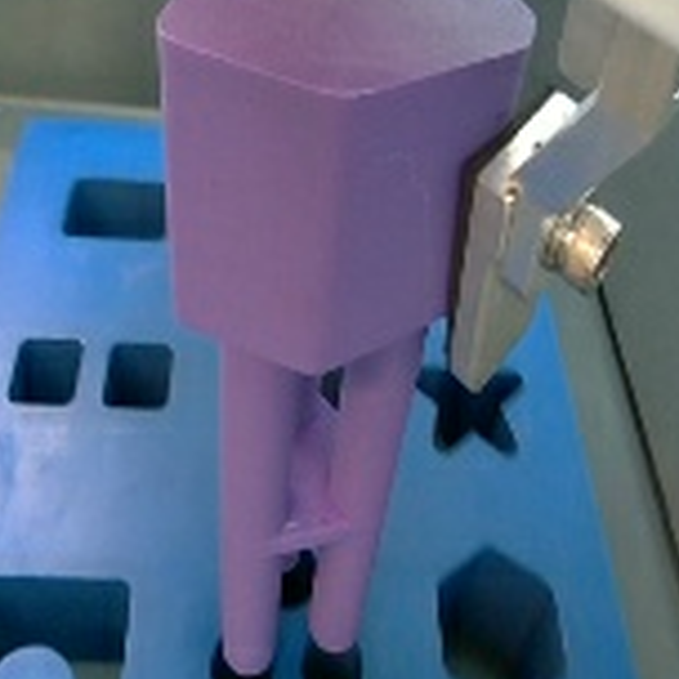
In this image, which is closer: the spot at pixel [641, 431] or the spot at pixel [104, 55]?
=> The spot at pixel [641, 431]
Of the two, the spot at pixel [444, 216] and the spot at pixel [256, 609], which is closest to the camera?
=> The spot at pixel [444, 216]
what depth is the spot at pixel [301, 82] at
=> About 3.9 inches
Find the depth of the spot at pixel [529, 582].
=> About 9.1 inches
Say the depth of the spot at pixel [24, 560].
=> About 8.3 inches
